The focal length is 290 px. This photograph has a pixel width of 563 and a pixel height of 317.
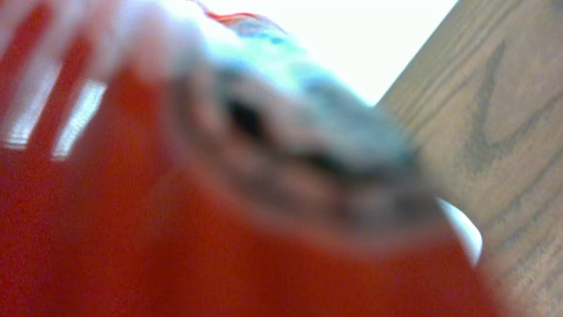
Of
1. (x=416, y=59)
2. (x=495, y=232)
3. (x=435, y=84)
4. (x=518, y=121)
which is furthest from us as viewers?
(x=416, y=59)

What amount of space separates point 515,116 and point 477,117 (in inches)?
0.95

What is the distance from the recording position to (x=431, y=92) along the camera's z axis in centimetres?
25.9

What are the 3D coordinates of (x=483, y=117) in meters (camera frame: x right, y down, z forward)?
(0.156, -0.032, 0.221)

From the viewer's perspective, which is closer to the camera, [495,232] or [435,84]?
[495,232]

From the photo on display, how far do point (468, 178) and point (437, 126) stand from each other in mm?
54

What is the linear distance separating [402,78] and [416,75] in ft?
0.044

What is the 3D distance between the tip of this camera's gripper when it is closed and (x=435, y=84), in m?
0.238

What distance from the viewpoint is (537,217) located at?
17.4 cm

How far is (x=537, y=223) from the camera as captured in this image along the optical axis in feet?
0.567

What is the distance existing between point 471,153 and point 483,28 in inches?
5.11

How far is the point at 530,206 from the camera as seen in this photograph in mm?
179

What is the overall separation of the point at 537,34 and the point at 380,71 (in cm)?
12.1

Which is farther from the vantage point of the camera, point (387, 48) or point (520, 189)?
point (387, 48)

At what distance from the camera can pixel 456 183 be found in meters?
0.210

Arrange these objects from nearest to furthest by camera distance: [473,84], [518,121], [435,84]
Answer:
[518,121] → [473,84] → [435,84]

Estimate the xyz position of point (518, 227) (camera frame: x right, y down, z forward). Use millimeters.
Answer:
(147, 43, 177)

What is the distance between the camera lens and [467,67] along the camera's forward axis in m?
0.249

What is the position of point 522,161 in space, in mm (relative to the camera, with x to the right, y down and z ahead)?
(162, 2, 192)

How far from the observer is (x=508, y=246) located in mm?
175

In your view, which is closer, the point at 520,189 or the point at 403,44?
the point at 520,189

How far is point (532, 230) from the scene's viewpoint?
17.3 centimetres

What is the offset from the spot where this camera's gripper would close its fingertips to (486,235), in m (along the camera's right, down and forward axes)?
(0.134, 0.016, 0.089)

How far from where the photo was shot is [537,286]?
16.0cm

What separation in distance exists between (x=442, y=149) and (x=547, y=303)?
0.115 meters
